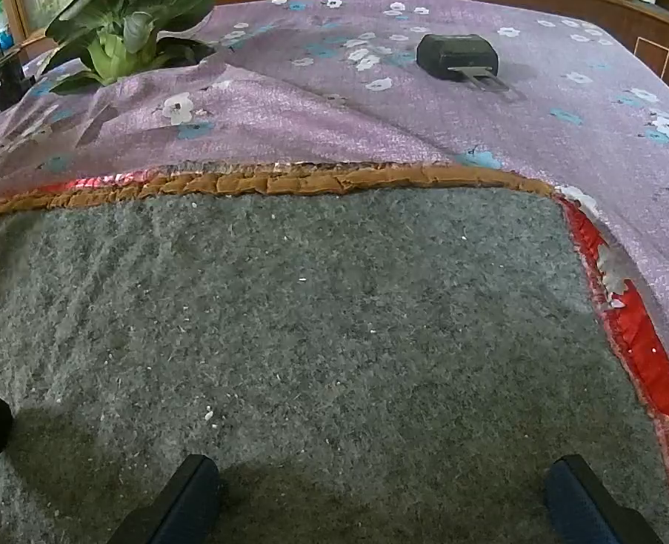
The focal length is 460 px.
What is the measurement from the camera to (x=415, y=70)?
31.5 cm

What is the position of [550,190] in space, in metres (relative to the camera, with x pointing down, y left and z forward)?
(-0.037, -0.088, 0.173)

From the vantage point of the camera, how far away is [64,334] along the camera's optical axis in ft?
0.500

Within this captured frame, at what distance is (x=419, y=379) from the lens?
128mm

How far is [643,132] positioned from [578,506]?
272 millimetres

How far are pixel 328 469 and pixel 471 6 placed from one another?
0.540m

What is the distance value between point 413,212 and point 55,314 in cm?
14.9

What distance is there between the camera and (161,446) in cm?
11.9

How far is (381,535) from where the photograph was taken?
0.319ft

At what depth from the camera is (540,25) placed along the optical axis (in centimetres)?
42.2

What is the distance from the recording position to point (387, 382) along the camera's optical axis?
128 mm

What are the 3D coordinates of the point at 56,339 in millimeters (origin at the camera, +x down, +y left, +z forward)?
(22, 107, 151)

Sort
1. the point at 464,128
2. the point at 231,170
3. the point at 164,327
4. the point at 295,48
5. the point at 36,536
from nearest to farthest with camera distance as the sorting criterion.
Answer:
the point at 36,536 < the point at 164,327 < the point at 231,170 < the point at 464,128 < the point at 295,48

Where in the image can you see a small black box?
(2, 84)

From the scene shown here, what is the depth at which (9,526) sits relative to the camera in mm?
99

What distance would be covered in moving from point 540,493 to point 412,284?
80 mm

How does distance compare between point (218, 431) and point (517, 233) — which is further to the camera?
point (517, 233)

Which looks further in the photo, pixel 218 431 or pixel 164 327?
pixel 164 327
